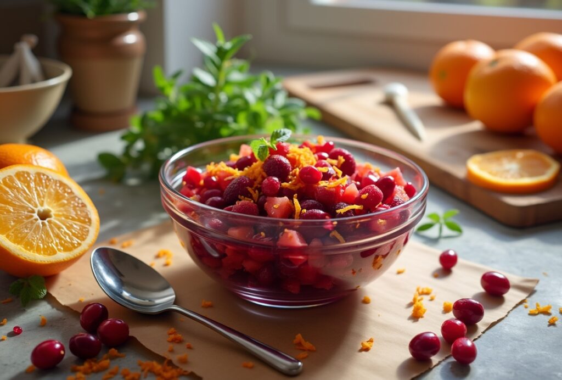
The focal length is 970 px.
Prompt: With the gripper opened to 100 millimetres, will the whole orange at (507, 89) fit between the fingers? Return a boolean.
Response: true

Prompt: With the gripper opened to 61 millimetres, will the glass bowl at (274, 241) fit between the fingers? Return a boolean.
Response: false

Prompt: Tell me how long the terracotta plant pot at (103, 67) is, end to end. Roughly is fine. Write numbers in words.
Response: one hundred five millimetres

